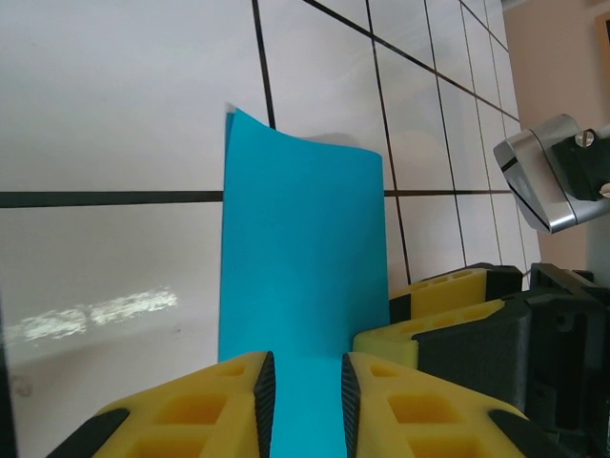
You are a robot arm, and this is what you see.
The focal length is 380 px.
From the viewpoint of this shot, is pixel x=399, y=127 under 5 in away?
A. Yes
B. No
B
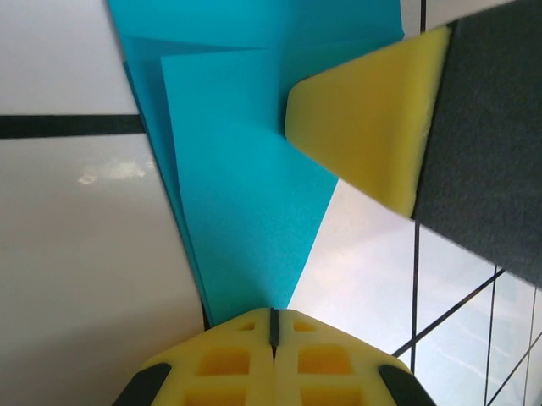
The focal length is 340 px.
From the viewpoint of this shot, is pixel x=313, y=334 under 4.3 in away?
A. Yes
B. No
A
